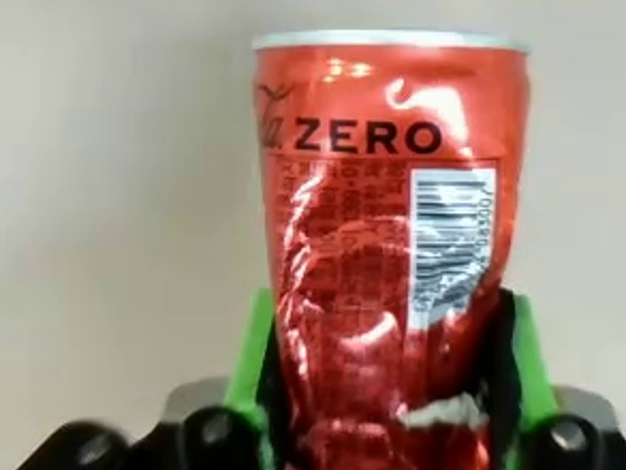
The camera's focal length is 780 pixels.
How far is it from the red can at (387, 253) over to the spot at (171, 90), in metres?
Approx. 0.138 metres.
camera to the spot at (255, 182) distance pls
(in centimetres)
Approx. 25.3 centimetres.
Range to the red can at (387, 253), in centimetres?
Approx. 12.7 centimetres.
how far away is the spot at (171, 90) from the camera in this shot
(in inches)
Approx. 9.6 inches.
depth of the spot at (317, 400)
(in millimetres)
Approx. 134 millimetres.
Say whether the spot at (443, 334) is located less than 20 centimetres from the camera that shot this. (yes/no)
Yes.
